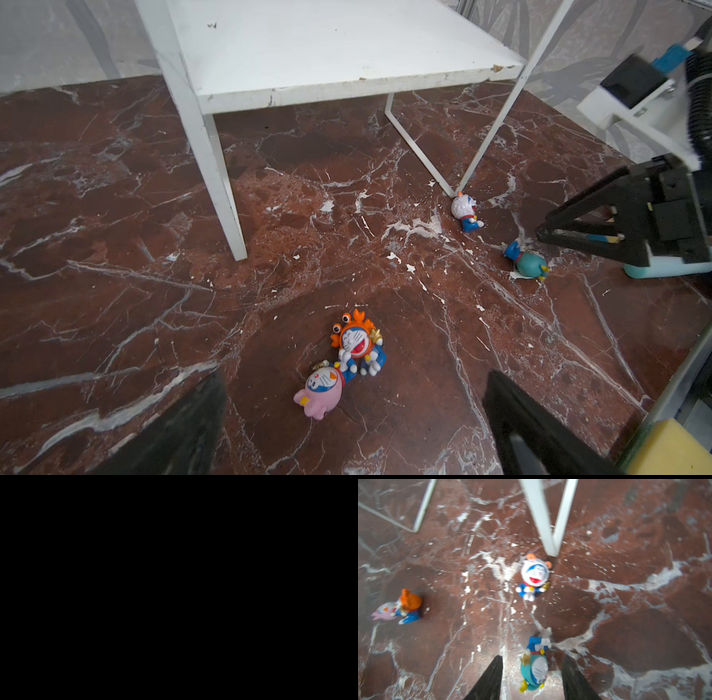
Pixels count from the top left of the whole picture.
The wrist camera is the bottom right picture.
Camera-to-white-blue figurine located at (535,575) range?
13.3 cm

Roughly how far is the teal figurine located at (534,670) from the shelf located at (542,517) in the actual scene?
12.4 cm

Which is at a greater distance from the camera, the shelf located at (542,517) or the table located at (626,631)?
the table

i need the depth for the teal figurine located at (534,670)
11.8 cm

